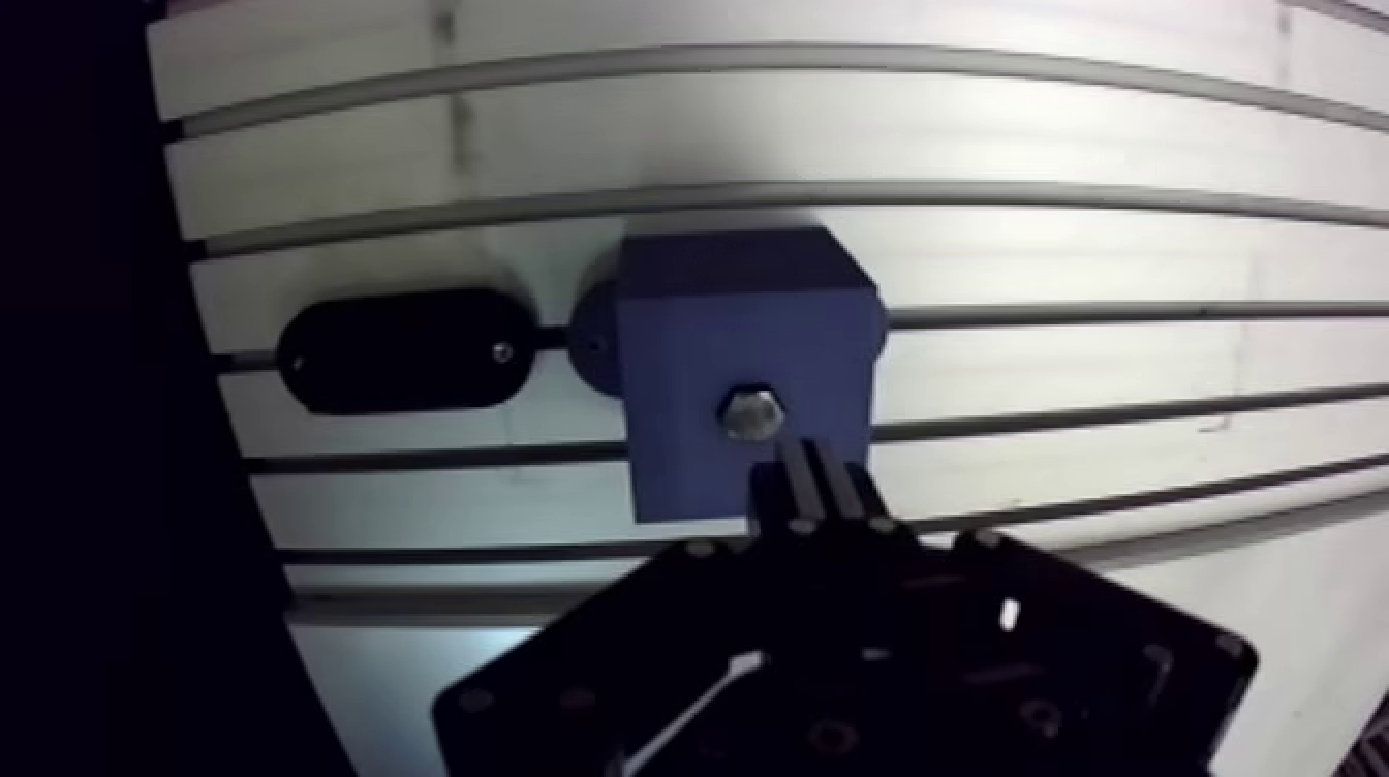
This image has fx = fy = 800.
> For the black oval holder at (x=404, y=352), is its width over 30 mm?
Yes.
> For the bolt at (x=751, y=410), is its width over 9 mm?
Yes.
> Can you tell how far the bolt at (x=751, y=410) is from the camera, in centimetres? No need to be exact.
Roughly 23 cm.
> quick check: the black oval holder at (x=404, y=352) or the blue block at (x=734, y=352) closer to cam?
The blue block is closer.
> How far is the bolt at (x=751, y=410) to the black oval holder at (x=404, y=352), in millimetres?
~135 mm
